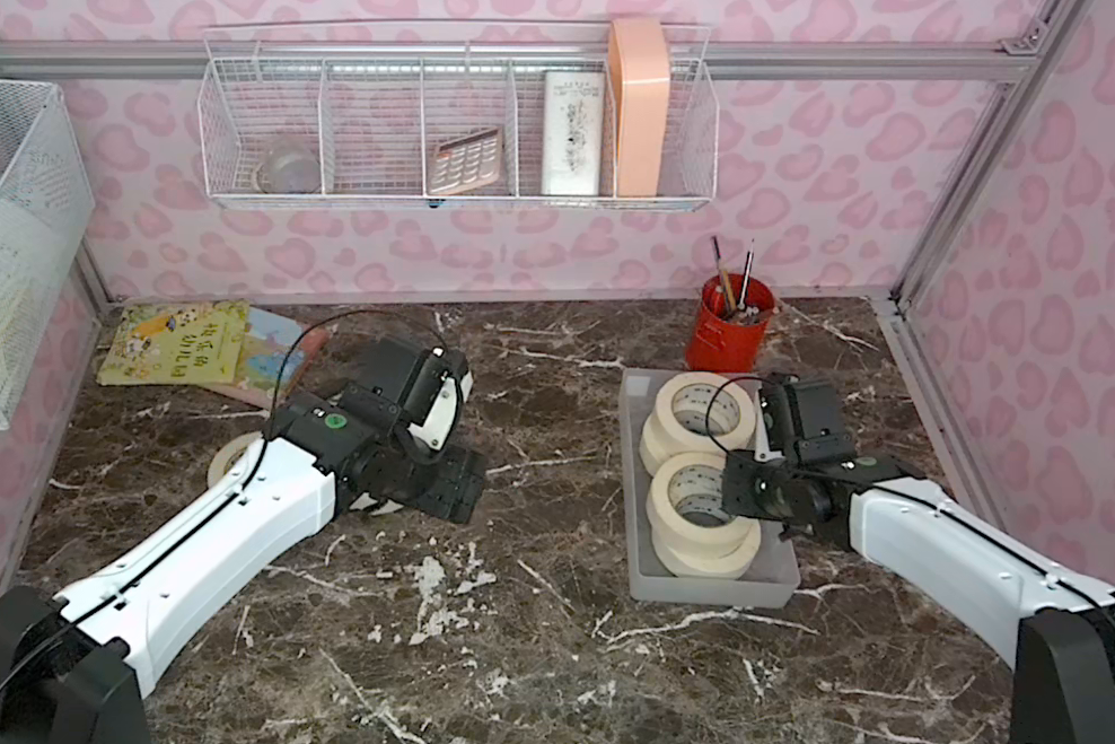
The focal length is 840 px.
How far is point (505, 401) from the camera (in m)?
1.12
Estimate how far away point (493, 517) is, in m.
1.00
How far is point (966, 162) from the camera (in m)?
1.08
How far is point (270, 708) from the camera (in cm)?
86.5
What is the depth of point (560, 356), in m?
1.17
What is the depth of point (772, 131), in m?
1.07
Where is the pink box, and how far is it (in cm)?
(639, 49), 83.5 cm
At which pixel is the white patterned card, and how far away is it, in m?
(571, 99), 0.937 m
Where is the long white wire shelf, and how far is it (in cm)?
(538, 115), 95.6 cm
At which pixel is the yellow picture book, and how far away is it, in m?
(157, 343), 1.179 m
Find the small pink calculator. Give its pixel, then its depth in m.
(466, 163), 0.962 m
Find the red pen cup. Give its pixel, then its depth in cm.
(720, 340), 106.6 cm
